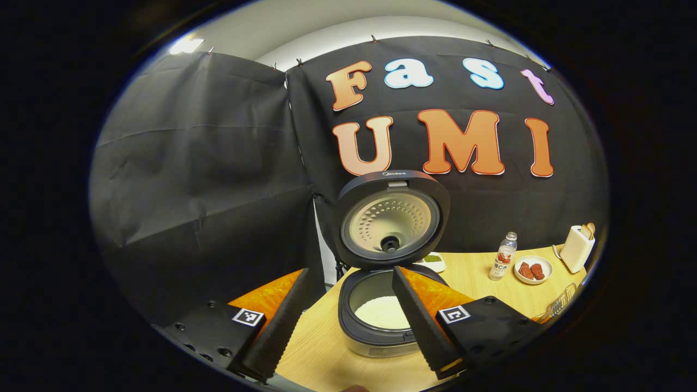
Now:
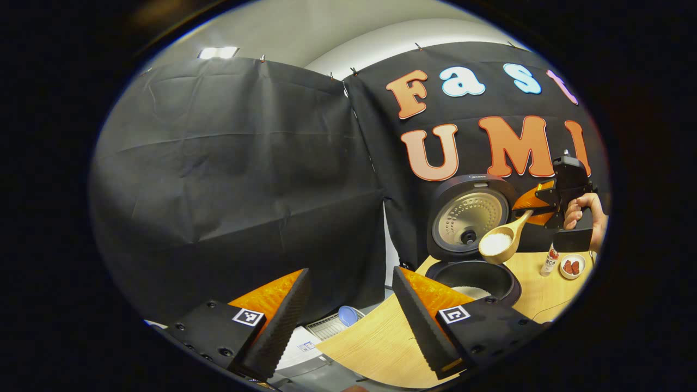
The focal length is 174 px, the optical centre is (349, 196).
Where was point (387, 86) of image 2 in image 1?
[328, 77]
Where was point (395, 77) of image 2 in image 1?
[338, 67]
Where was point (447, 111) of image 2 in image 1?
[385, 103]
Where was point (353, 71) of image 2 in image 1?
[298, 62]
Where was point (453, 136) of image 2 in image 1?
[388, 129]
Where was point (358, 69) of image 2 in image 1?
[304, 60]
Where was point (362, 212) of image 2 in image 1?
[288, 210]
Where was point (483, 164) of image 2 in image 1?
[418, 160]
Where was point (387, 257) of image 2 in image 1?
[322, 258]
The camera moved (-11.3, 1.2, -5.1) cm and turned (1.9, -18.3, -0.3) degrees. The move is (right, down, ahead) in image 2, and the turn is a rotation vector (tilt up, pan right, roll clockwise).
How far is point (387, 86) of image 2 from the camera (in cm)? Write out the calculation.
Match in image 1: (328, 77)
Lens distortion: too large to triangulate
Estimated depth ≈ 93.3 cm
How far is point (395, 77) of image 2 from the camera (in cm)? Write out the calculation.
Match in image 1: (338, 67)
Lens distortion: too large to triangulate
Estimated depth ≈ 86.0 cm
